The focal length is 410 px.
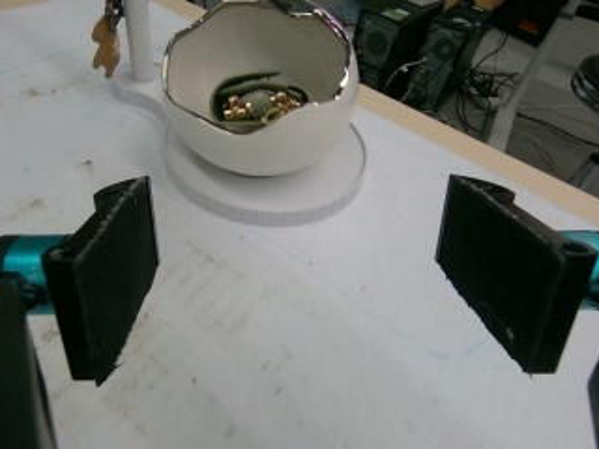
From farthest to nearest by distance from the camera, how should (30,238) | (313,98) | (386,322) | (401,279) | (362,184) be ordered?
(362,184)
(313,98)
(401,279)
(386,322)
(30,238)

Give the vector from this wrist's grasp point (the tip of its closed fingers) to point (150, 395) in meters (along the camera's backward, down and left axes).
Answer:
(-0.082, 0.076, 0.073)

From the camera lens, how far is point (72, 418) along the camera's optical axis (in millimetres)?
181

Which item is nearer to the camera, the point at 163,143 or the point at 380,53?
the point at 163,143

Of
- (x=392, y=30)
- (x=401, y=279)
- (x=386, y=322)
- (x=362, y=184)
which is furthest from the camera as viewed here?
(x=392, y=30)

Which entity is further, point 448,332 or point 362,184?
point 362,184

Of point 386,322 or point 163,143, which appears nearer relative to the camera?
point 386,322

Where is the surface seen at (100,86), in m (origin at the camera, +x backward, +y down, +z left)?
(-0.372, -0.132, 0.190)

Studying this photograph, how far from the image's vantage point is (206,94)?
303 millimetres

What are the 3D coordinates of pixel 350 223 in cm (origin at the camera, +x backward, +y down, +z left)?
(-30.5, -0.1, -3.7)

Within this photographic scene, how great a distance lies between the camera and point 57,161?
0.295 metres

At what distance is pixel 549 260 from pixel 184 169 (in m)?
0.253

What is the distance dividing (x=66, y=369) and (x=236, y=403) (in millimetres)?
88

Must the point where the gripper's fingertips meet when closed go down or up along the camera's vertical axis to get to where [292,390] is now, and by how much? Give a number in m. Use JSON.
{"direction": "down", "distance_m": 0.079}

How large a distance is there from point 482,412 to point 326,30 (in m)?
0.246

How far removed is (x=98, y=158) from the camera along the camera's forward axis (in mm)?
305

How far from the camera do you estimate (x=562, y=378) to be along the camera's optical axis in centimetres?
25.0

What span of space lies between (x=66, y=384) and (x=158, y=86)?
26.9 cm

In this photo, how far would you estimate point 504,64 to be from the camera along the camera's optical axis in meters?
2.065

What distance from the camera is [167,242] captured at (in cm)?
26.1

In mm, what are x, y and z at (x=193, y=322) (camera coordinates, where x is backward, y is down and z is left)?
(-225, 56, 60)

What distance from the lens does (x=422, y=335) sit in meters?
0.252

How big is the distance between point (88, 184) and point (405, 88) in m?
1.573

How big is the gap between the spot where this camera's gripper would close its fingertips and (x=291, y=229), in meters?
0.178

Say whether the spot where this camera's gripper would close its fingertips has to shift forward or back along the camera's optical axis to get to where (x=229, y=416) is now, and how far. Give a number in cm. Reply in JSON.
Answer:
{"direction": "forward", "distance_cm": 8.2}

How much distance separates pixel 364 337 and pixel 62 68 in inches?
14.96

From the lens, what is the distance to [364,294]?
0.264 meters
